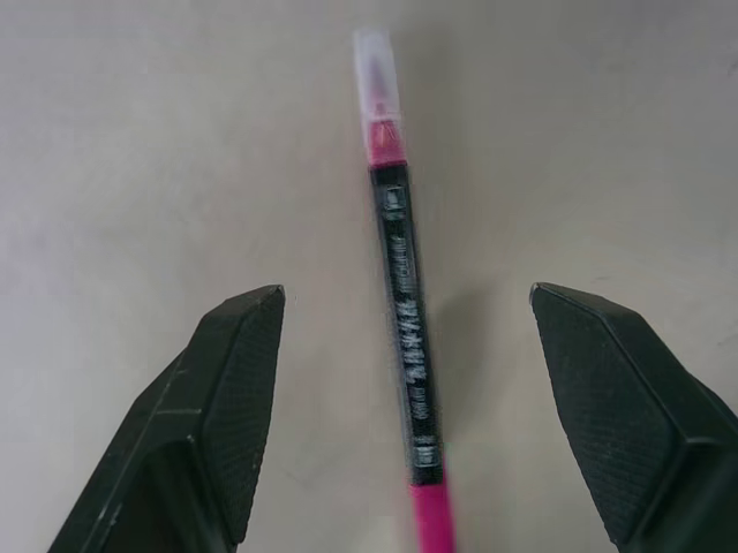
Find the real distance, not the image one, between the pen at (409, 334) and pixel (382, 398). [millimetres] Around 18 millimeters
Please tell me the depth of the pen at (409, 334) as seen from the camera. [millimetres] Around 109 millimeters
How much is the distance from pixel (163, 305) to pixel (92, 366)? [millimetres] Around 27 millimeters
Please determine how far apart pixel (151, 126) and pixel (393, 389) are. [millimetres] Around 90 millimeters
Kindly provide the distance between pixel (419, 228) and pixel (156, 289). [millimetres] Around 70 millimeters
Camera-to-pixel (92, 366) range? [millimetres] Around 120 millimeters
